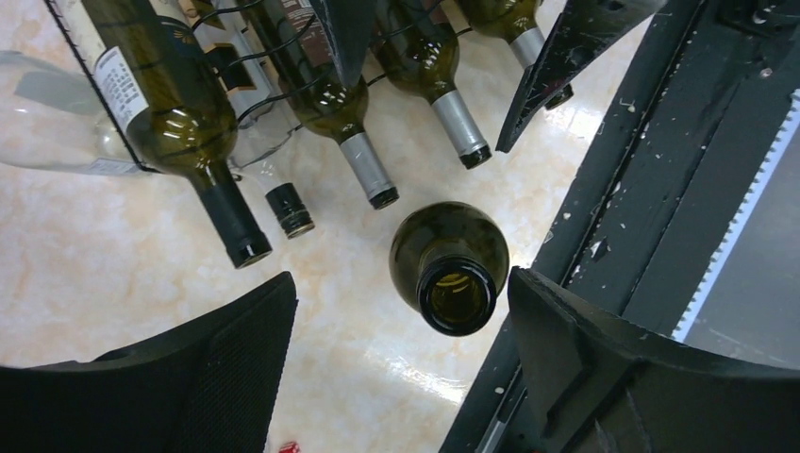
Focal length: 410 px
Give the sideways direction in the photo in which the black bottle cap at 284,200 must be moved to align with the gripper.
right
Measured from the camera's view, what's the offset of the black bottle cap at 284,200 from the dark green wine bottle at 328,106 in left/right, up/down and forward/back? In mm, please. Roughly is fine.
left 44 / down 83 / forward 13
